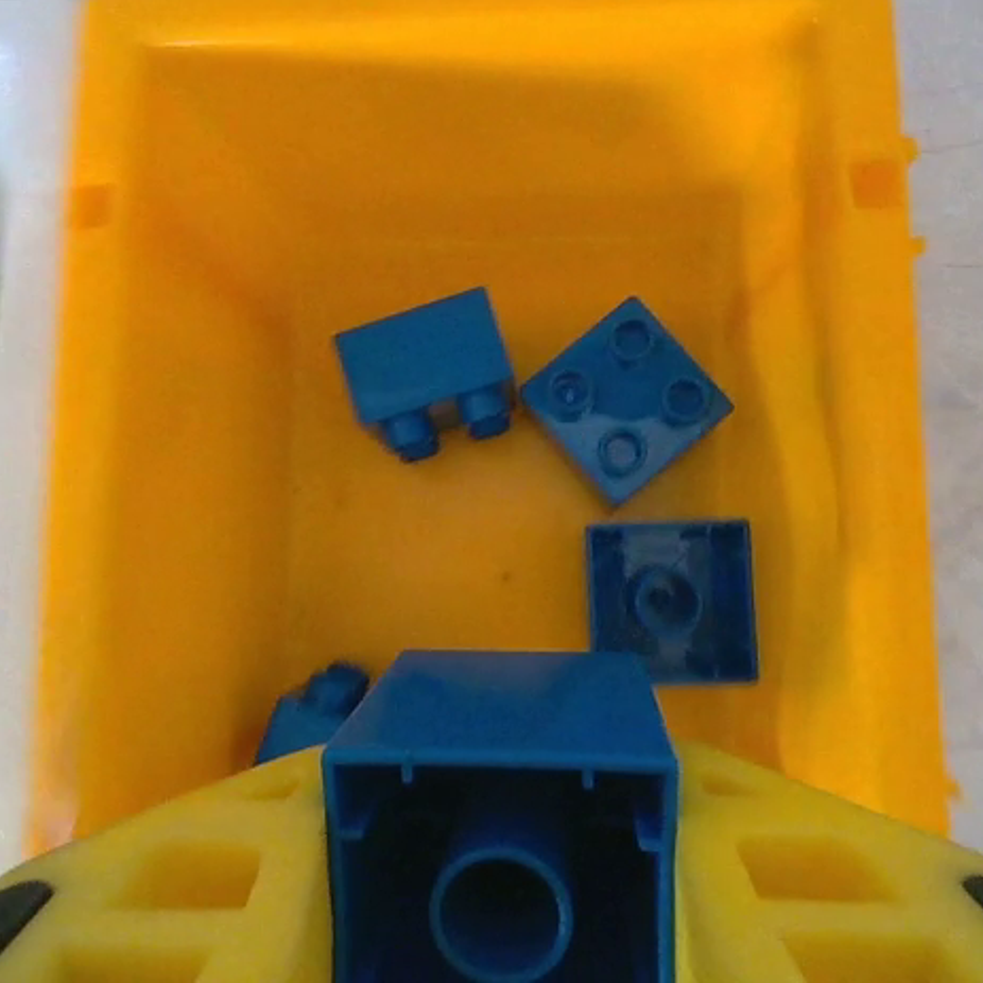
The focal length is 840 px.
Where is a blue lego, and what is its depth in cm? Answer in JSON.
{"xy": [502, 803], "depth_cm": 7.5}
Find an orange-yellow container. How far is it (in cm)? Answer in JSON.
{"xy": [158, 497], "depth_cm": 13.1}
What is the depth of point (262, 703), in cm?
17.2
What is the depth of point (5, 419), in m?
0.120
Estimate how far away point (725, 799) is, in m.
0.076
